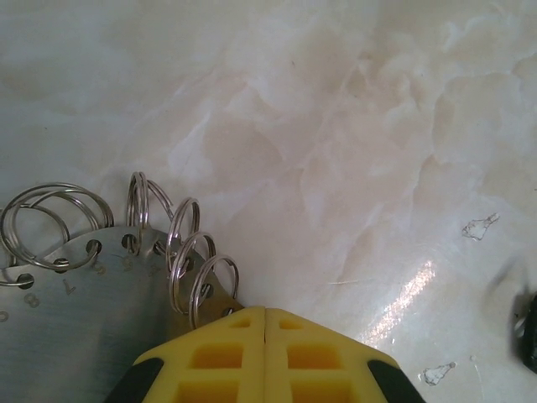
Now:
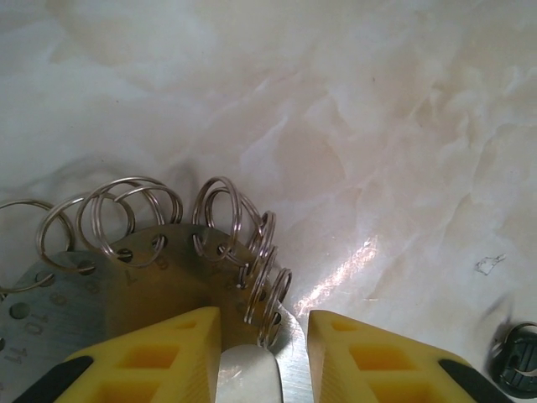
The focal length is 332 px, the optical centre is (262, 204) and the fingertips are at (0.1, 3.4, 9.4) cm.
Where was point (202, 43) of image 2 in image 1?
[117, 65]
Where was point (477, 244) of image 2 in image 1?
[457, 207]
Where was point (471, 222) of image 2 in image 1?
[444, 184]
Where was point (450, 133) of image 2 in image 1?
[392, 98]
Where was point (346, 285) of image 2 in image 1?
[307, 271]
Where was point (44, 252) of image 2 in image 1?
out of view
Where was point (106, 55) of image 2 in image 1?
[32, 93]
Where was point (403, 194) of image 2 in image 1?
[352, 166]
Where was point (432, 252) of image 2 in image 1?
[403, 222]
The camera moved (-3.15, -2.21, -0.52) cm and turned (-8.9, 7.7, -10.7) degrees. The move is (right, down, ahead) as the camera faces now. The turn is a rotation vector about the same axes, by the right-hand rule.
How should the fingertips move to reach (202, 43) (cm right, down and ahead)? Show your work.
Match in image 1: (117, 65)
Lens distortion: small
Corrected for the turn = (117, 65) rotated by (8.9, -7.7, 10.7) degrees = (83, -47)
Disparity in x = 83 - 202 = -119 px
Pixels from centre = 83 - 262 = -179 px
Depth = (focal length * move right - pixels from centre * move ahead) / disparity = (332 * (-3.15) - (-179) * (-0.52)) / (-119) = (-1045.8 - 93.08) / (-119) = -1138.88 / (-119) = 9.6 cm
Right of the camera = (x - centre x) * depth / focal length = (202 - 262) * 9.6 / 332 = -1.7 cm
Down from the camera = (y - centre y) * depth / focal length = (43 - 204) * 9.6 / 332 = -4.7 cm
Offset = (right, down, depth) - fingertips = (-1.7, -4.7, 9.6) - (0.1, 3.4, 9.4) = (-1.8, -8.1, 0.2) cm
If I closed now, would that point be between the fingertips? no
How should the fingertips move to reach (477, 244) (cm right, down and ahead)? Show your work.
Match in image 1: (457, 207)
Lens distortion: small
Corrected for the turn = (457, 207) rotated by (8.9, -7.7, 10.7) degrees = (403, 187)
Disparity in x = 403 - 477 = -74 px
Pixels from centre = 403 - 262 = 141 px
Depth = (focal length * move right - pixels from centre * move ahead) / disparity = (332 * (-3.15) - 141 * (-0.52)) / (-74) = (-1045.8 - (-73.32)) / (-74) = -972.48 / (-74) = 13.1 cm
Right of the camera = (x - centre x) * depth / focal length = (477 - 262) * 13.1 / 332 = 8.5 cm
Down from the camera = (y - centre y) * depth / focal length = (244 - 204) * 13.1 / 332 = 1.6 cm
Offset = (right, down, depth) - fingertips = (8.5, 1.6, 13.1) - (0.1, 3.4, 9.4) = (8.4, -1.8, 3.7) cm
If I closed now, would that point be between the fingertips? no
